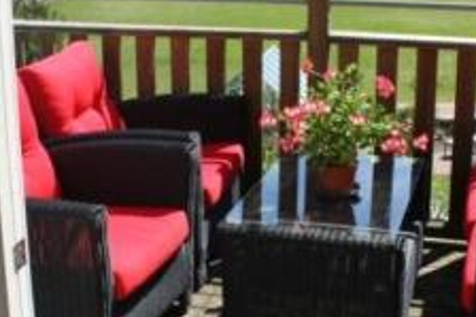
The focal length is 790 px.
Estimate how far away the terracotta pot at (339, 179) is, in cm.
308.4
